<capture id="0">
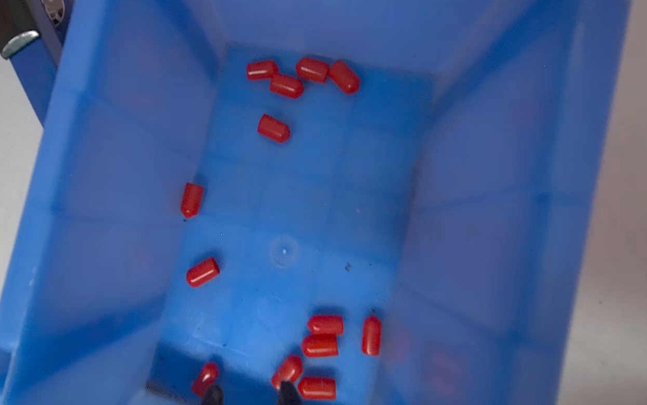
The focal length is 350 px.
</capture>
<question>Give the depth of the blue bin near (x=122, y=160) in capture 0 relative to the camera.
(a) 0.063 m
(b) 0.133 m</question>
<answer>(b) 0.133 m</answer>
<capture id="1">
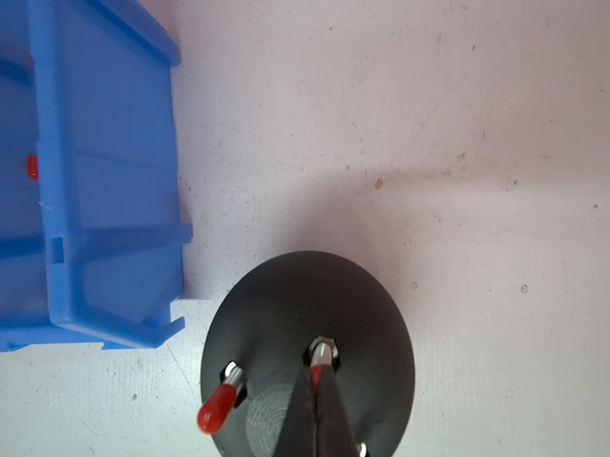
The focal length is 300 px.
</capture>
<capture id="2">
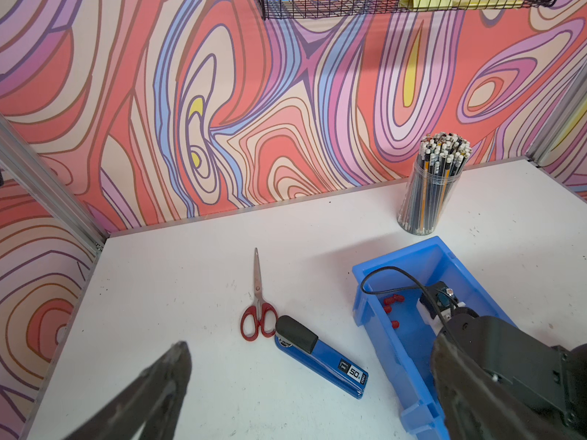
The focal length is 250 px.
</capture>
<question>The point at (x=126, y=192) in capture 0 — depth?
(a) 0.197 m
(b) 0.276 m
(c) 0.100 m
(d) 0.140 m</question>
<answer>(d) 0.140 m</answer>
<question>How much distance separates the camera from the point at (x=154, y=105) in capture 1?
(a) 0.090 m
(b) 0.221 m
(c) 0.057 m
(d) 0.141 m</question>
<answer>(b) 0.221 m</answer>
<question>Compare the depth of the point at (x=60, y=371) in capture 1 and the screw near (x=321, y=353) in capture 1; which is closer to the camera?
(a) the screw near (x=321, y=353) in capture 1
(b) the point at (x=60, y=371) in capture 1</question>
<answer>(a) the screw near (x=321, y=353) in capture 1</answer>
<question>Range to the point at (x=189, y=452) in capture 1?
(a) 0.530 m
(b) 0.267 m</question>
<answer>(b) 0.267 m</answer>
